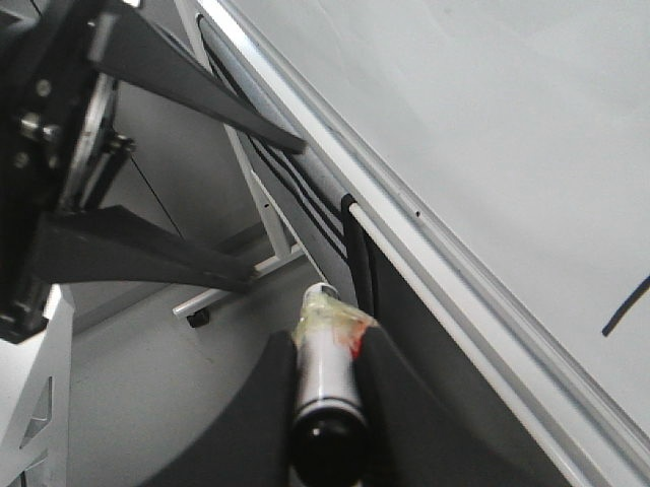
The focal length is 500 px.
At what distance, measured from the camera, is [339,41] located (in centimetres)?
29.8

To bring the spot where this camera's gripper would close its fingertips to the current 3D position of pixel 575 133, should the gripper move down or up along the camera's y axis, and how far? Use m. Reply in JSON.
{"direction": "up", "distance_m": 0.066}

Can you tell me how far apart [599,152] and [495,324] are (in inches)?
5.59

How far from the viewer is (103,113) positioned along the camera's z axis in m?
0.19

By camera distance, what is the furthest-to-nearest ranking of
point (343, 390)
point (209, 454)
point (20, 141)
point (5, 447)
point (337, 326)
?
point (5, 447) > point (20, 141) > point (337, 326) > point (343, 390) > point (209, 454)

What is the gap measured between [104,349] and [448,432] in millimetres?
1359

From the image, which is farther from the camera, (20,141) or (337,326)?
(20,141)

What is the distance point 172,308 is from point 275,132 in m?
1.22

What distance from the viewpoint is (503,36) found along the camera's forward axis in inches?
7.09

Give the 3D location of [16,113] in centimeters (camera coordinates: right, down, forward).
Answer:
(-9.8, -3.8, 15.7)

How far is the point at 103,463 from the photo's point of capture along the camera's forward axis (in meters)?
1.08

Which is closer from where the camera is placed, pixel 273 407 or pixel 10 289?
pixel 273 407

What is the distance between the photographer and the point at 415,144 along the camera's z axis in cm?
27.3

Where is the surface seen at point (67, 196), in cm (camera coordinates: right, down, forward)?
(-9.5, -1.3, 18.2)

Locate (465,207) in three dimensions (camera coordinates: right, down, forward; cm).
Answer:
(7.1, -1.3, 26.0)

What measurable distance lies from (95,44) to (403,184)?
0.615ft

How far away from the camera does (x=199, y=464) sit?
6.5 centimetres

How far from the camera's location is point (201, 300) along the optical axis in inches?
49.00

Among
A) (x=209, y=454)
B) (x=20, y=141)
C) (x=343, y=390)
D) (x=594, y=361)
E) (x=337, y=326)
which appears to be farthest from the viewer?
(x=594, y=361)

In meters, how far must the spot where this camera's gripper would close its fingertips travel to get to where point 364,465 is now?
0.04

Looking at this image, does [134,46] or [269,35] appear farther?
[269,35]

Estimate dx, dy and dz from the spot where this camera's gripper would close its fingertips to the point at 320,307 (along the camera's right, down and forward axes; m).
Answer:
(-0.003, -0.013, 0.008)

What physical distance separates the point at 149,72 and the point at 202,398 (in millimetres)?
1088

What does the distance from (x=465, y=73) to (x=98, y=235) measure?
15.8 centimetres

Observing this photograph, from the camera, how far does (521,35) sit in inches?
6.80

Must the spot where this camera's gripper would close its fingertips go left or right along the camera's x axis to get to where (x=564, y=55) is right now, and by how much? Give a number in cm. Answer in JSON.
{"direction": "right", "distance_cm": 7.5}

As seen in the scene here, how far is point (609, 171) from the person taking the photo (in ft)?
0.55
